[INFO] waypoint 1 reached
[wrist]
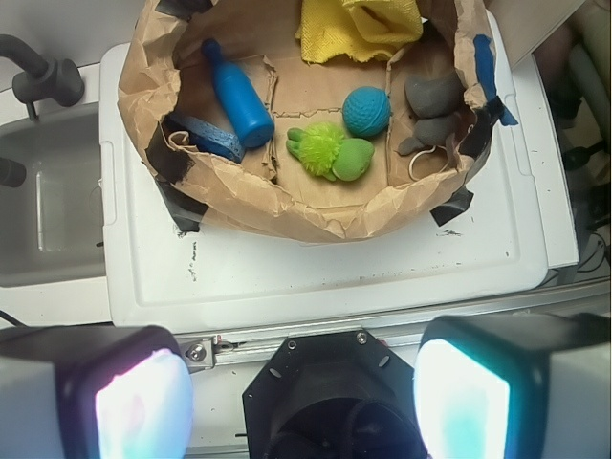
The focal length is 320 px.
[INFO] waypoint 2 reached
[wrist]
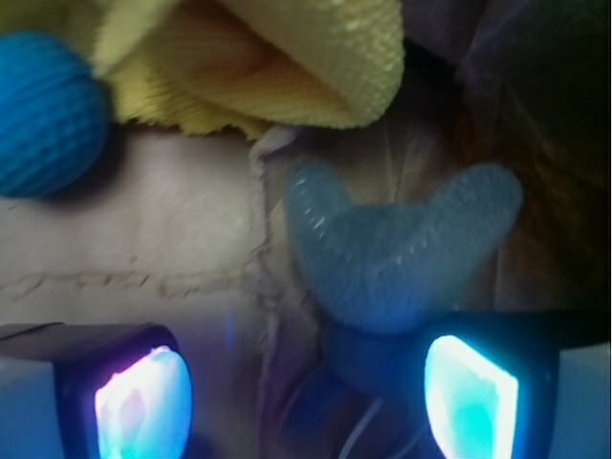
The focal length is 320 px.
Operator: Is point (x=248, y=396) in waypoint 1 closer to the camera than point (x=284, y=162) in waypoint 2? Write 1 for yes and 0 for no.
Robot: 0
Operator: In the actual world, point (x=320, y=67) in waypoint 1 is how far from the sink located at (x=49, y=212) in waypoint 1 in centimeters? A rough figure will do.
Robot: ~37 centimeters.
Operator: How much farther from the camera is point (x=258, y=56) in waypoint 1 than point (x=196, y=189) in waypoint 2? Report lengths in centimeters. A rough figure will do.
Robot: 20 centimeters.
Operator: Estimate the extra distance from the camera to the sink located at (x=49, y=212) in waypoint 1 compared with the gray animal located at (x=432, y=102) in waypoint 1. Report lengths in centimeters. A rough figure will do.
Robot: ~12 centimeters.
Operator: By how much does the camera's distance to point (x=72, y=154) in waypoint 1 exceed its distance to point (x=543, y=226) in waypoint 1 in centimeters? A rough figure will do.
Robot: ~9 centimeters.
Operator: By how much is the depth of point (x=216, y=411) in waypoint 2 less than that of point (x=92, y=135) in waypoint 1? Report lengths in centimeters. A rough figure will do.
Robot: 26 centimeters.
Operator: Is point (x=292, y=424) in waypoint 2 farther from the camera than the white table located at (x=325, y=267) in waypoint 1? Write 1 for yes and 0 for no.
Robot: 0
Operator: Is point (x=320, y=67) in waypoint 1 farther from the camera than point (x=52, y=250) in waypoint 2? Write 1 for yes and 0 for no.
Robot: 1
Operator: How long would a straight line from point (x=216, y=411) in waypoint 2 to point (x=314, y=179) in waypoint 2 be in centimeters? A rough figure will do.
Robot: ~8 centimeters.
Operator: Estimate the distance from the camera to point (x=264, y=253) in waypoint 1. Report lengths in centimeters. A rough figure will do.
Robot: ~29 centimeters.
